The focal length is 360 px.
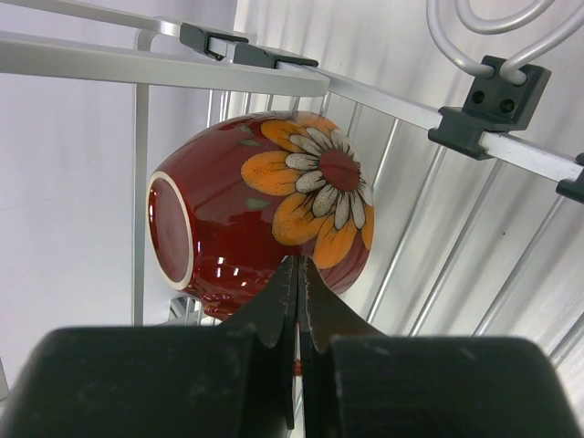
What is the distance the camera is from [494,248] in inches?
6.94

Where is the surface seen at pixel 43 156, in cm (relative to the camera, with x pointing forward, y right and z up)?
(32.1, -23.1, 5.8)

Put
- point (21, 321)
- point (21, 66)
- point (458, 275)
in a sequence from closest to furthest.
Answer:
1. point (21, 66)
2. point (458, 275)
3. point (21, 321)

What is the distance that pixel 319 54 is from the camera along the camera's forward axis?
24.1cm

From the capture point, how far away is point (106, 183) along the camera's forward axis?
0.37 meters

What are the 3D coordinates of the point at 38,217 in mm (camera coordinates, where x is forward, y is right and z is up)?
(346, -253, 2)

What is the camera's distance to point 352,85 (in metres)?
0.14

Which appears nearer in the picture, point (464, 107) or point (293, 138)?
point (464, 107)

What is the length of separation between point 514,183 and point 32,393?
18.6 centimetres

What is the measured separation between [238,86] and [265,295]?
0.206 feet

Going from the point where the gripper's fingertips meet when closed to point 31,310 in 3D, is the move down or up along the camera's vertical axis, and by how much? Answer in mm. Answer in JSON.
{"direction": "down", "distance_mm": 82}

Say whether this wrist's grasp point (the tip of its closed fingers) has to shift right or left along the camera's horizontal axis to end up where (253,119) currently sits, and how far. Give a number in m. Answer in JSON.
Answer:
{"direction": "left", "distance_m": 0.021}

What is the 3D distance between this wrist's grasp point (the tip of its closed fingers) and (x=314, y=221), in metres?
0.02

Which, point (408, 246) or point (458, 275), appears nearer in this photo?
point (458, 275)

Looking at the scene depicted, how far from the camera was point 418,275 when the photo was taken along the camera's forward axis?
0.694 ft

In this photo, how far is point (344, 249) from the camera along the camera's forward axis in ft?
0.53

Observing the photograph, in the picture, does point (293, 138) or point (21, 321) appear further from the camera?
point (21, 321)

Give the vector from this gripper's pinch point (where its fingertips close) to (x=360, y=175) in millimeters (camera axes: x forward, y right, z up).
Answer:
(23, 30, 40)

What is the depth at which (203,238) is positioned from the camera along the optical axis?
13.9 cm

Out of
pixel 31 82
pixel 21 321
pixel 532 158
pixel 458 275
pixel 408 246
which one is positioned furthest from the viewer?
pixel 21 321

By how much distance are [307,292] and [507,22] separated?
0.306 ft

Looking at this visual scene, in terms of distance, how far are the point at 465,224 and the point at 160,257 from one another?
0.15 m

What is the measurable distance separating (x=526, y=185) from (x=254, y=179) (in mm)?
123

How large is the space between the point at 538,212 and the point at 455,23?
0.327ft

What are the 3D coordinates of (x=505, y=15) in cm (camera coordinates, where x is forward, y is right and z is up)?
(15.8, 9.4, 9.2)

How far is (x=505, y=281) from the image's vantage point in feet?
0.56

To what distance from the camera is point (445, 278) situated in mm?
198
